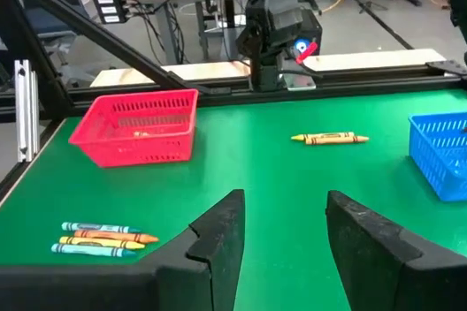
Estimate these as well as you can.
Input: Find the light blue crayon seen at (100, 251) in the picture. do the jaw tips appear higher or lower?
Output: higher
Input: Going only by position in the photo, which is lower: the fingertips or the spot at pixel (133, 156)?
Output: the fingertips
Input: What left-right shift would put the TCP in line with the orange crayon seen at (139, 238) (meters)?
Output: 0.144 meters to the left
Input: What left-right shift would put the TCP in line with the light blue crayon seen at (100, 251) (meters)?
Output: 0.180 meters to the left
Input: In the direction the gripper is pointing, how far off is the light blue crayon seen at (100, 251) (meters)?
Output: 0.146 meters
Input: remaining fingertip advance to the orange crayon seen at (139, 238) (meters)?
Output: 0.160 meters
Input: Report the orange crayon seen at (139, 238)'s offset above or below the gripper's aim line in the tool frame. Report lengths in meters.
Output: 0.134 meters down
